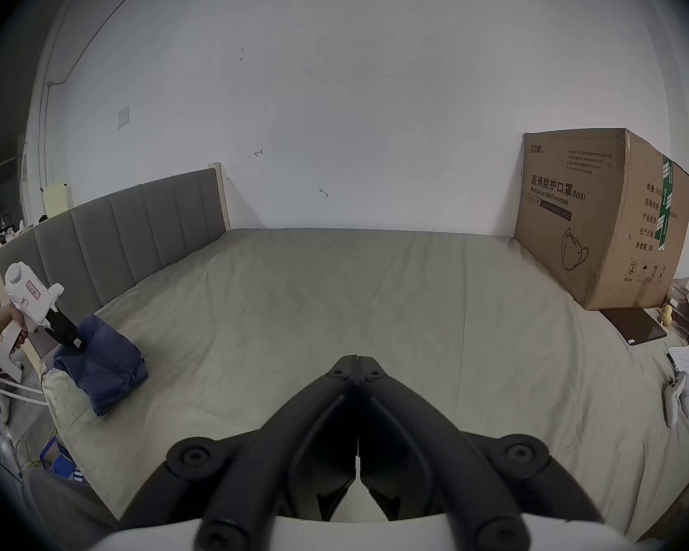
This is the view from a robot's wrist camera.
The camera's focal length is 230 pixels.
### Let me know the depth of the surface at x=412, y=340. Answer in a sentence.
The scene depth at the surface at x=412, y=340 is 42.3 cm.

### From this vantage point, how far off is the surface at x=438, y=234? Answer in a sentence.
The camera's distance to the surface at x=438, y=234 comes out to 95.9 cm.

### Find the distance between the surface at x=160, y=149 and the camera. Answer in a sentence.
Looking through the camera, the surface at x=160, y=149 is about 111.0 cm away.

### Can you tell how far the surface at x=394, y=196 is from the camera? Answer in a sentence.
The z-distance from the camera to the surface at x=394, y=196 is 99.5 cm.

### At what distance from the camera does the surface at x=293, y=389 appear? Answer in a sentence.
The photo places the surface at x=293, y=389 at a depth of 34.3 cm.

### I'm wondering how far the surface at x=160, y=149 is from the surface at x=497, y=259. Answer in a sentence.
The distance from the surface at x=497, y=259 to the surface at x=160, y=149 is 197.7 cm.

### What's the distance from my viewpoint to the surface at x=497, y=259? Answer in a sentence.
The estimated depth of the surface at x=497, y=259 from the camera is 71.1 cm.

